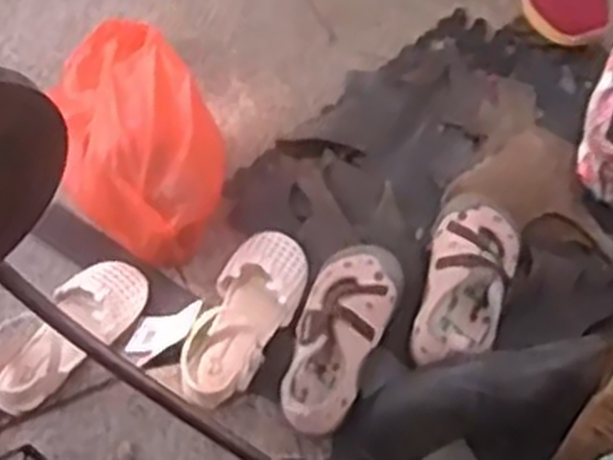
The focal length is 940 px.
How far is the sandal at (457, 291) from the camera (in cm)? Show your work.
Opposite edges: (474, 195), (436, 361)
Real size ≈ 15.6 cm
Apparent size = √((474 − 436)² + (361 − 195)²) = 170 px
Depth = focal length × real size ÷ apparent size = 940 × 15.6 ÷ 170 = 86.3 cm
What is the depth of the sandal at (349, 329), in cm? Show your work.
Opposite edges: (376, 246), (295, 429)
Real size ≈ 18.3 cm
Apparent size = √((376 − 295)² + (429 − 246)²) = 200 px
Depth = focal length × real size ÷ apparent size = 940 × 18.3 ÷ 200 = 86.0 cm
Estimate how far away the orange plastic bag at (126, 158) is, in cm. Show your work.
Opposite edges: (136, 19), (137, 257)
Real size ≈ 25.3 cm
Apparent size = √((137 − 136)² + (257 − 19)²) = 238 px
Depth = focal length × real size ÷ apparent size = 940 × 25.3 ÷ 238 = 99.9 cm
